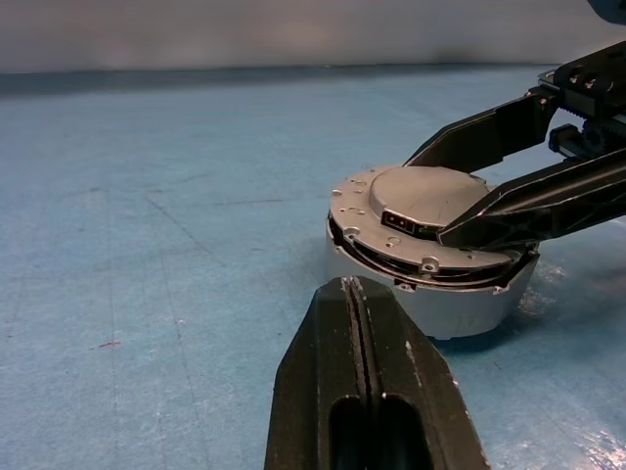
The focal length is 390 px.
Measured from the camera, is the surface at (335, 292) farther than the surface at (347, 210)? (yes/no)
No.
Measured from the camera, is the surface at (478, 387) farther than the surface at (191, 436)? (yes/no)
Yes.
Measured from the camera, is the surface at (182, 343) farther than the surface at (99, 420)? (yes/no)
Yes.
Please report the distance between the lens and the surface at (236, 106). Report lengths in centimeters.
Around 41.0cm.
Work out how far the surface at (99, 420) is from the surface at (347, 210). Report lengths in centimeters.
Around 12.2cm.
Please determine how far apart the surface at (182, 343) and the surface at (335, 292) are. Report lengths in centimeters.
Around 9.8cm.
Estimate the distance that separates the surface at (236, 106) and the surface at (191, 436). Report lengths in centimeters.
Around 35.3cm.
